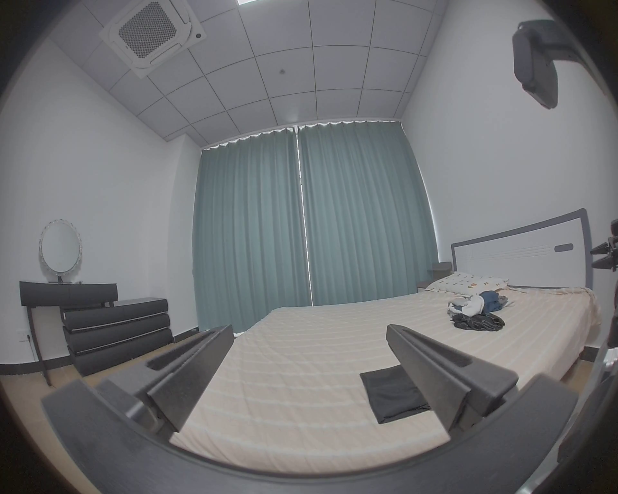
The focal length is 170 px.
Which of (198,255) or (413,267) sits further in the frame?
(198,255)

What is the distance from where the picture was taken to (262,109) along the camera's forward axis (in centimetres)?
181.2

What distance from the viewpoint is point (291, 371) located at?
528 millimetres

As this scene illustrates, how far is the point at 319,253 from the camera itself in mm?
1971

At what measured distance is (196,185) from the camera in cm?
224.2

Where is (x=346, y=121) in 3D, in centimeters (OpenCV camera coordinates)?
(59.0, -191.0, 214.0)

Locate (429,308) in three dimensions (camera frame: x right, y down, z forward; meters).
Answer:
(0.849, 0.431, 0.969)

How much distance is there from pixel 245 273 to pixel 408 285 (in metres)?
2.033

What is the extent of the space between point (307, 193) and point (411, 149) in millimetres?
1720

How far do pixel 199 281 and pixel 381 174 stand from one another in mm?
2879

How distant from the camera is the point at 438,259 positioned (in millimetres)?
1824

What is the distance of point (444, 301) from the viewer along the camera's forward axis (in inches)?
39.60

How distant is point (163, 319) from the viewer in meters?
1.435

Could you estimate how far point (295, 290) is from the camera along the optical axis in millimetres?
1938

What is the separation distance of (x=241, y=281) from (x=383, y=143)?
2734 mm

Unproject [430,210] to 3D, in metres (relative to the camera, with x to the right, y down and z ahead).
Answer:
(1.623, -0.479, 1.877)

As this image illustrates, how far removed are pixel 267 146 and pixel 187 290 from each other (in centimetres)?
233.4

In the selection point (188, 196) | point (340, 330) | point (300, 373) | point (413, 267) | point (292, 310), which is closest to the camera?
point (300, 373)

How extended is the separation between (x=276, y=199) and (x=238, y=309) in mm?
1498

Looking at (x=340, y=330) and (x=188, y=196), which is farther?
(x=188, y=196)

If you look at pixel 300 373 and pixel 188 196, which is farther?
pixel 188 196

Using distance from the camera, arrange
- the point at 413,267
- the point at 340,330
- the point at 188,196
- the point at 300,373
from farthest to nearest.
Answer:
the point at 188,196 > the point at 413,267 > the point at 340,330 > the point at 300,373

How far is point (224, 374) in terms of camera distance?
1.589 feet
